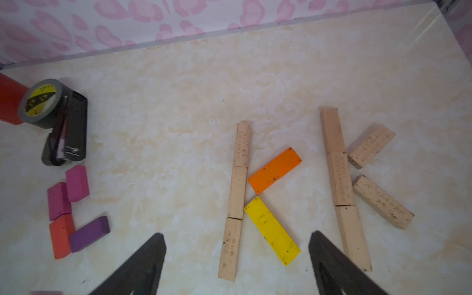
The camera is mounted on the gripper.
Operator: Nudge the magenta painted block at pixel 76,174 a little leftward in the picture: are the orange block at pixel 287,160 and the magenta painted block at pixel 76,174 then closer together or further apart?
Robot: further apart
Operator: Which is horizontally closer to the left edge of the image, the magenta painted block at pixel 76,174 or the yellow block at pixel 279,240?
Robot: the magenta painted block
